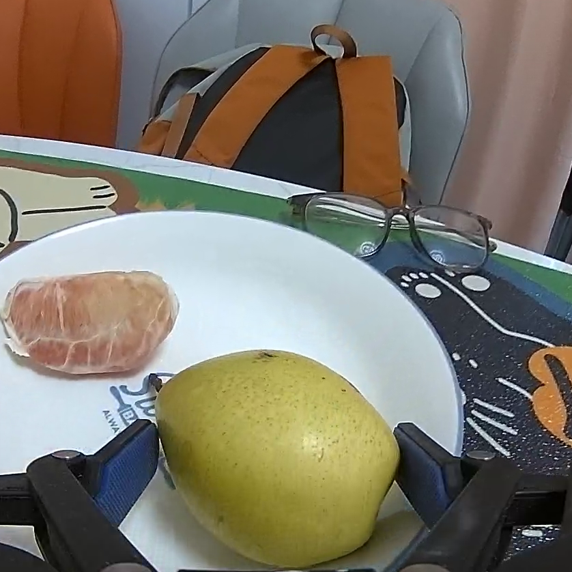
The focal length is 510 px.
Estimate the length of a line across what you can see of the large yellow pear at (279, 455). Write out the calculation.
Actual size ≈ 5.3 cm
Opposite edges: (175, 486), (387, 425)
Size in the image = √((387 - 175)² + (486 - 425)²) = 221 px
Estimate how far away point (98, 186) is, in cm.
35.7
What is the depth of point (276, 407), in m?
0.11
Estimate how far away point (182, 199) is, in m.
0.35
